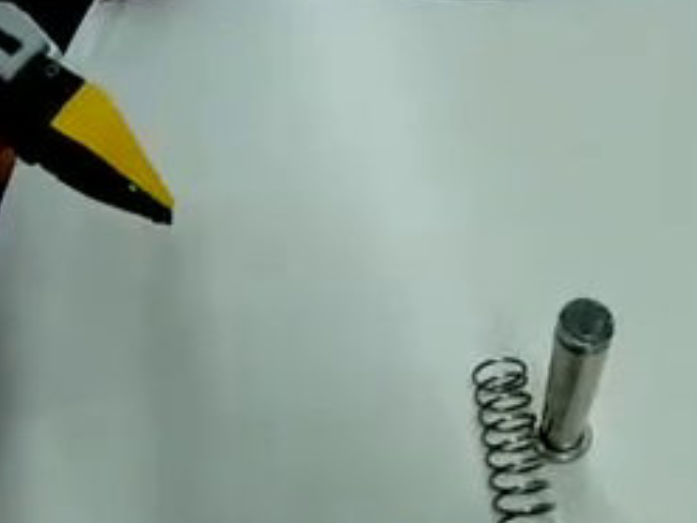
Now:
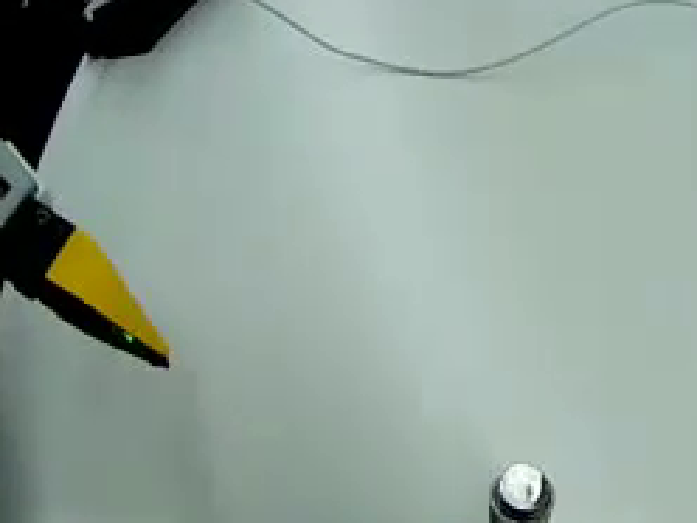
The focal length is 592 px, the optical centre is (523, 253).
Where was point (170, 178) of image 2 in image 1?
[175, 92]
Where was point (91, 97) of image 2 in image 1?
[101, 36]
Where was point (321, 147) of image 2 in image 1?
[332, 58]
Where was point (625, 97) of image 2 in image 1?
[643, 17]
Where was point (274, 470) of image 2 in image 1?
[265, 362]
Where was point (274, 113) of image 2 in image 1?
[284, 32]
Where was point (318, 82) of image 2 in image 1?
[330, 5]
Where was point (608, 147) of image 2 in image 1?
[627, 58]
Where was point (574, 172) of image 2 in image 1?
[593, 79]
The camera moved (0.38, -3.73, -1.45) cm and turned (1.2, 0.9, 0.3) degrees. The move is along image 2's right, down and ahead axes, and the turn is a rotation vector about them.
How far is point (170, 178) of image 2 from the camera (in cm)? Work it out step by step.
Match in image 1: (175, 92)
Lens distortion: too large to triangulate
Estimated depth ~ 27.6 cm
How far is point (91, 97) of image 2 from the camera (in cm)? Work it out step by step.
Match in image 1: (101, 36)
Lens distortion: too large to triangulate
Estimated depth ~ 33.3 cm
